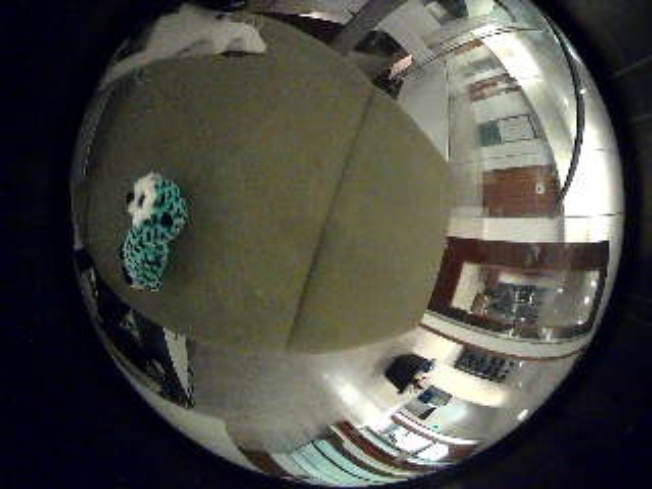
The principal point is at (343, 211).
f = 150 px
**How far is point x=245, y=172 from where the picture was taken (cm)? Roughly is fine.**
21 centimetres

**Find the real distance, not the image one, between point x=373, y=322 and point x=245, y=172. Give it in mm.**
470 millimetres

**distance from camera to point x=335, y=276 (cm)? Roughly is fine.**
29 centimetres

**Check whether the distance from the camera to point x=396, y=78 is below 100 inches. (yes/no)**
no

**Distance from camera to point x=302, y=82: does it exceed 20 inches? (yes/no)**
no

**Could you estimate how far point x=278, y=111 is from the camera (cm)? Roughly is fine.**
23 centimetres

